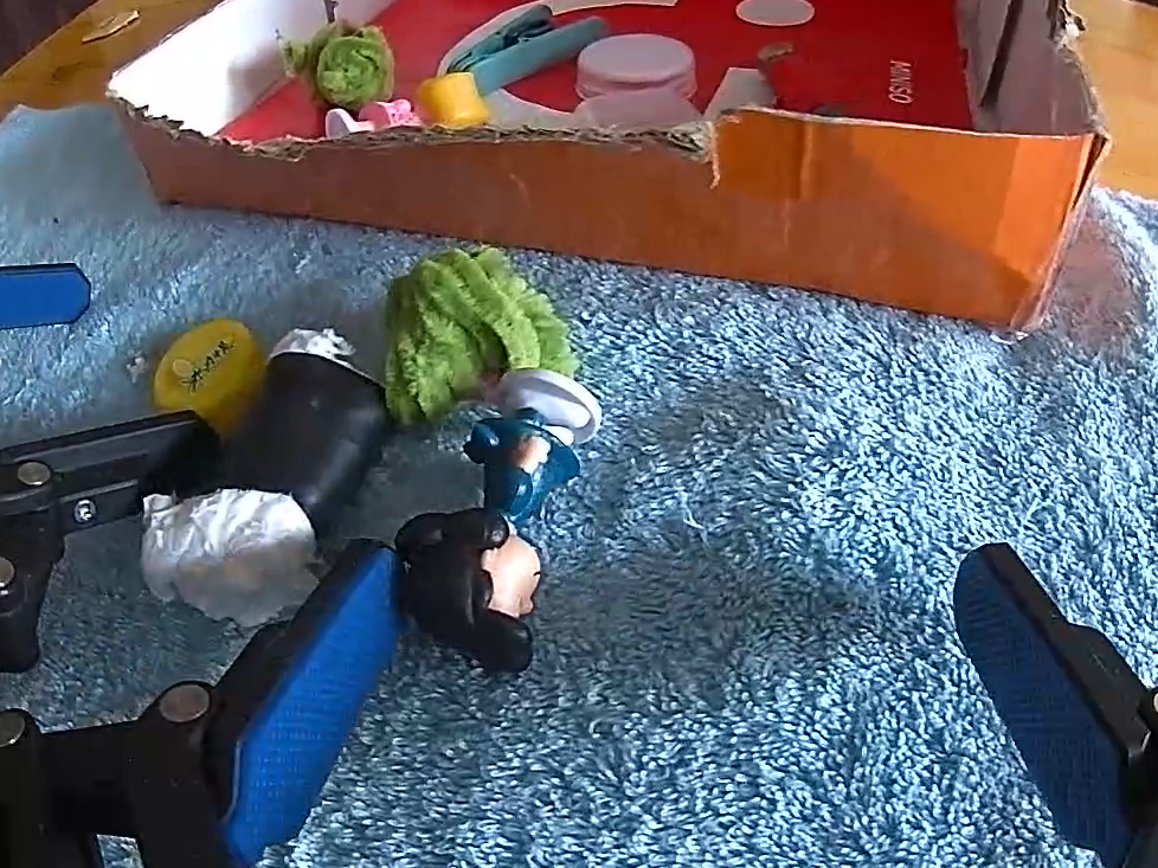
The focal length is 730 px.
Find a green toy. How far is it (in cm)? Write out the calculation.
Pixel: (468, 322)
Edge pixels: (389, 352), (548, 302)
Size in the image = √((548 - 389)² + (352 - 302)²) = 167 px
Actual size ≈ 3.3 cm
Depth = focal length × actual size / size in the image = 730 × 3.3 / 167 = 14.4 cm
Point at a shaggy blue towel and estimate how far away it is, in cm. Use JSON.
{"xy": [744, 862], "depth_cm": 8.9}
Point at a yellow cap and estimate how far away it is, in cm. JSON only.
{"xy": [211, 370], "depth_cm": 14.1}
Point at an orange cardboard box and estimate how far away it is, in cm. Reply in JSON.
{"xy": [928, 172], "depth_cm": 12.3}
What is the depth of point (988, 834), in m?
0.088
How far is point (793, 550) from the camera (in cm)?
12.5
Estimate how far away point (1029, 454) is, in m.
0.136
